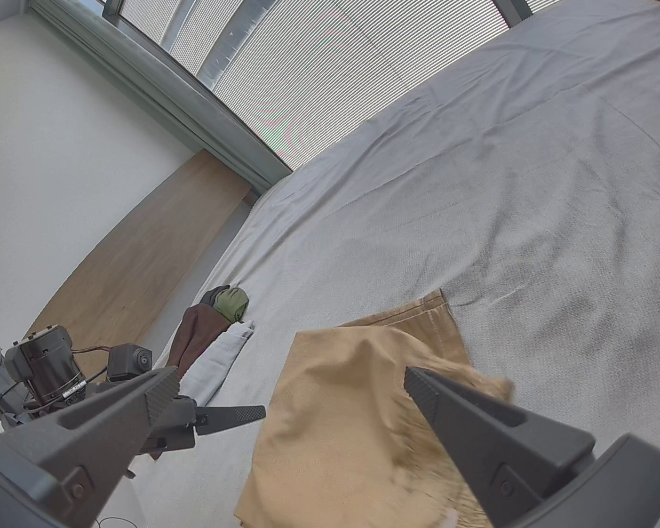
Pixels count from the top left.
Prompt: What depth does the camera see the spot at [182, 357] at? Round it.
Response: Roughly 20 inches from the viewpoint.

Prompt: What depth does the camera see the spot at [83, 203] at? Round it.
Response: Roughly 28 inches from the viewpoint.

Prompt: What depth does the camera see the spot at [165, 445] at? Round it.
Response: Roughly 6 inches from the viewpoint.

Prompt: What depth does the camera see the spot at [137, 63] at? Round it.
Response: Roughly 31 inches from the viewpoint.

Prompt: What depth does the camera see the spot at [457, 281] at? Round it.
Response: Roughly 10 inches from the viewpoint.

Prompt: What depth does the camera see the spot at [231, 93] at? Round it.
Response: Roughly 43 inches from the viewpoint.

